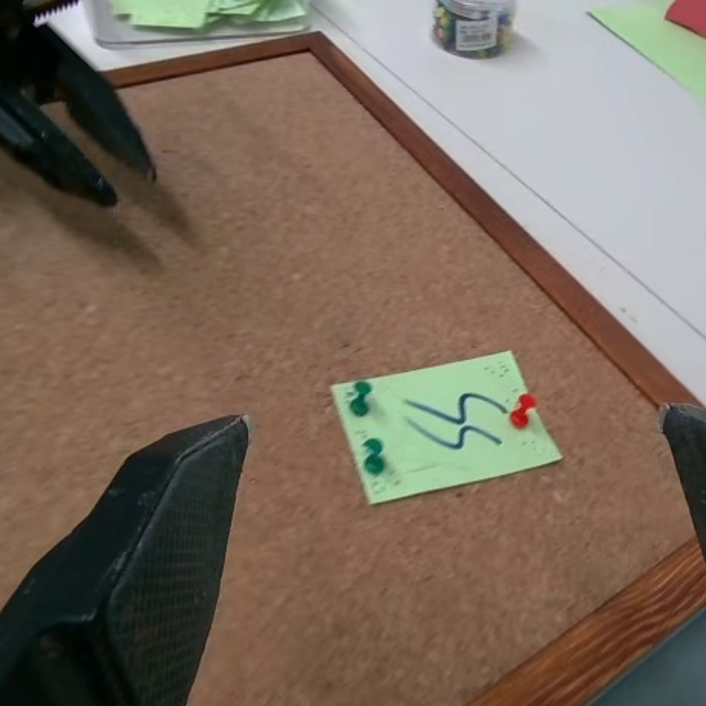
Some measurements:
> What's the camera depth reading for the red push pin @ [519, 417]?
231mm.
